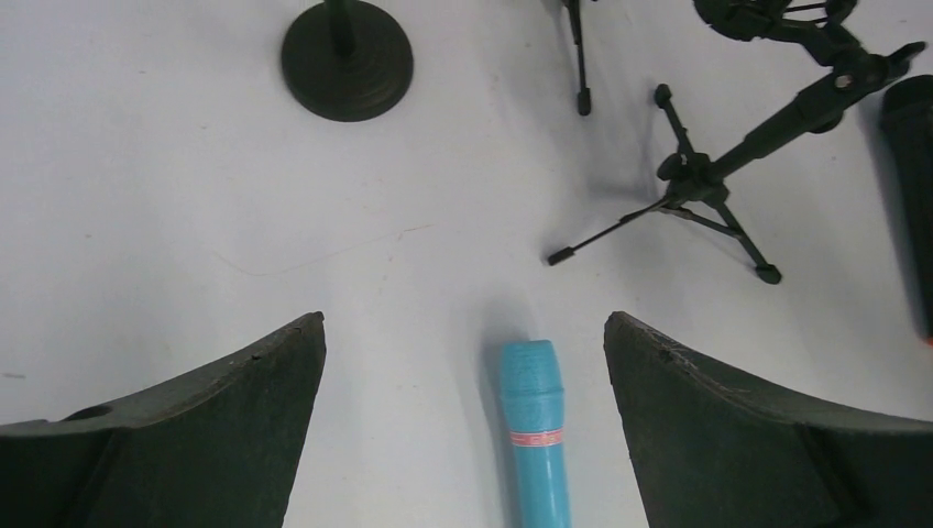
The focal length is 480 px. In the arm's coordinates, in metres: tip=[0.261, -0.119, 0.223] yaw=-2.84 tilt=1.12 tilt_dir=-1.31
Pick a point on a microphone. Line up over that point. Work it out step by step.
Microphone: at (533, 389)
Where the gripper would land: (441, 360)
Gap right in the picture ~ 0.061 m
Gap up in the picture ~ -0.021 m
Picture right, in the arm's axes = (cos(yaw), sin(yaw)) = (cos(-2.84), sin(-2.84)) = (-0.955, -0.297)
Picture up, in the arm's axes = (-sin(yaw), cos(yaw)) = (0.297, -0.955)
Move = gap right * picture right + gap up * picture up = 0.061 * (-0.955, -0.297) + (-0.021) * (0.297, -0.955) = (-0.064, 0.002) m
Goal = tip + move = (0.261, -0.119) + (-0.064, 0.002) = (0.197, -0.117) m
Length of the move = sqrt((-0.064)**2 + 0.002**2) = 0.064 m
Lined up already (within 0.02 m)? 0.064 >= 0.02, so no
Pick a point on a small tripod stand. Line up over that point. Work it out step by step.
Small tripod stand: at (866, 72)
Where the gripper would land: (441, 360)
Gap right in the picture ~ 0.188 m
Gap up in the picture ~ 0.122 m
Picture right, in the arm's axes = (cos(yaw), sin(yaw)) = (cos(-2.84), sin(-2.84)) = (-0.955, -0.297)
Picture up, in the arm's axes = (-sin(yaw), cos(yaw)) = (0.297, -0.955)
Move = gap right * picture right + gap up * picture up = 0.188 * (-0.955, -0.297) + 0.122 * (0.297, -0.955) = (-0.143, -0.172) m
Goal = tip + move = (0.261, -0.119) + (-0.143, -0.172) = (0.118, -0.291) m
Length of the move = sqrt((-0.143)**2 + (-0.172)**2) = 0.224 m
Lined up already (within 0.02 m)? 0.224 >= 0.02, so no
